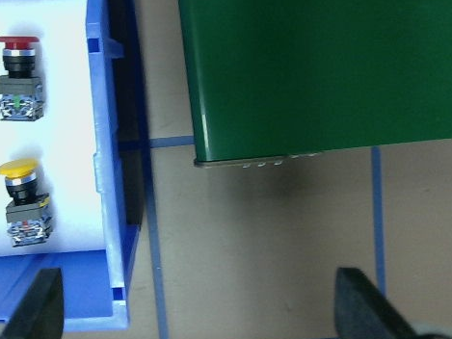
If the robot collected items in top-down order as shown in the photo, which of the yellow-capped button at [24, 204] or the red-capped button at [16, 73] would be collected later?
the yellow-capped button
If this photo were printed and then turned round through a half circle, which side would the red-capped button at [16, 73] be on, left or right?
right
